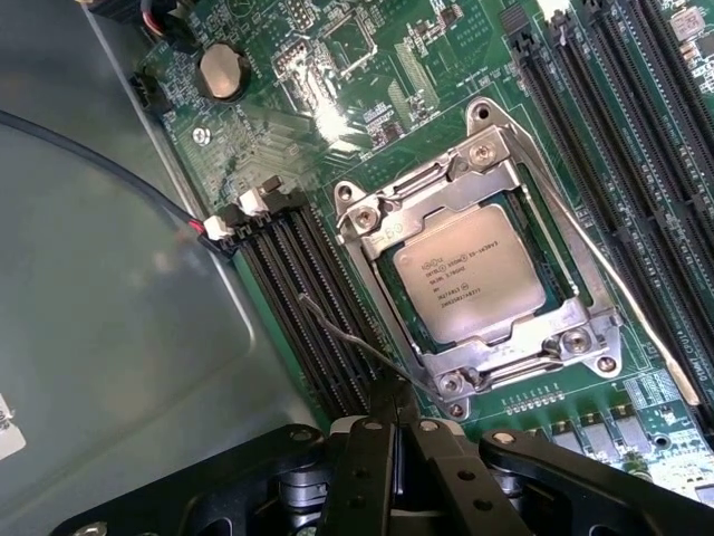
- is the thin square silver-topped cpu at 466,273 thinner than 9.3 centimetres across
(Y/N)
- Y
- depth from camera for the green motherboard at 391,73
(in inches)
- 6.0 inches
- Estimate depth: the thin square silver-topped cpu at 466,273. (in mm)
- 151 millimetres
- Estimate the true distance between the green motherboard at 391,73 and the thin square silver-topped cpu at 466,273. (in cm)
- 7.4 centimetres
